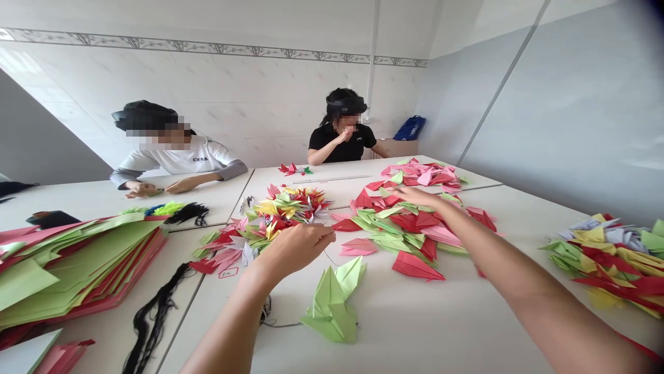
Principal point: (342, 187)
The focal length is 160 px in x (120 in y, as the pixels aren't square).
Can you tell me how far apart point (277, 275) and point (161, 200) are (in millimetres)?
828

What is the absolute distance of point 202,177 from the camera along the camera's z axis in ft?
2.70

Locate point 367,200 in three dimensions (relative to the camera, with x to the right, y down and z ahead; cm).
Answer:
(9.5, 6.5, 62.1)

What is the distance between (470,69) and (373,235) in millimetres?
1818

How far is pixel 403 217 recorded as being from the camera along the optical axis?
0.51 meters

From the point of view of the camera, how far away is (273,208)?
0.52 meters

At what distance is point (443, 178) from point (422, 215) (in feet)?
1.35

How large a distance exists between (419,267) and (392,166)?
31.80 inches

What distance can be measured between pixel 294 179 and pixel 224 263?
559 mm

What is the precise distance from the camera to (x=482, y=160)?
1482 mm

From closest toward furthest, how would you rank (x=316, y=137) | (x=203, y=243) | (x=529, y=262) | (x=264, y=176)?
(x=529, y=262) < (x=203, y=243) < (x=264, y=176) < (x=316, y=137)

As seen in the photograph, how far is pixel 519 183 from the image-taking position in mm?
1308

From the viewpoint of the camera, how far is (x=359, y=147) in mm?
1218

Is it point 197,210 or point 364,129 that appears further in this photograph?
point 364,129

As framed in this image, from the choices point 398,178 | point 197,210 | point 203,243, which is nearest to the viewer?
point 203,243

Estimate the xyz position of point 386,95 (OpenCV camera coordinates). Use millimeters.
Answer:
(513, -1426, 1911)

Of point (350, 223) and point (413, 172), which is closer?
point (350, 223)

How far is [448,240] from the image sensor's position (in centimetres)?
46.2

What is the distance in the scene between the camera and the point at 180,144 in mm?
825

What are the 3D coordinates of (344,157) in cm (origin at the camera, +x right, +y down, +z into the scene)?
(1.7, -28.8, 120.4)

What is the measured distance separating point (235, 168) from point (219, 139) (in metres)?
1.26

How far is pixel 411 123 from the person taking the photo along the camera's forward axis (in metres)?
1.97
